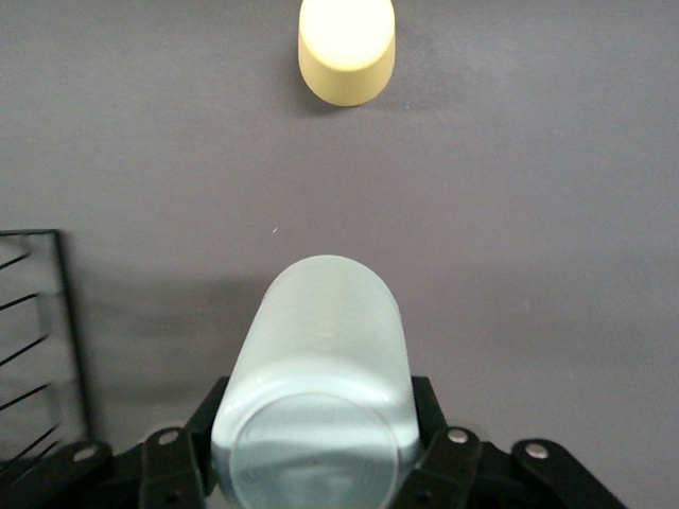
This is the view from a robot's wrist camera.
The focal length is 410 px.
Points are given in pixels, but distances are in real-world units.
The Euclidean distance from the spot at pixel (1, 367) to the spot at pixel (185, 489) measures 0.41 m.
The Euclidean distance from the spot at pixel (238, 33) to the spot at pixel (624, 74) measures 0.31 m.
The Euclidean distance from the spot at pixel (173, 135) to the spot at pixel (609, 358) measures 0.43 m.
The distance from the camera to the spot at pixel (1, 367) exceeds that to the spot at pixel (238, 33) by 0.06 m.
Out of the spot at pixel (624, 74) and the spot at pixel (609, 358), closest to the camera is the spot at pixel (624, 74).
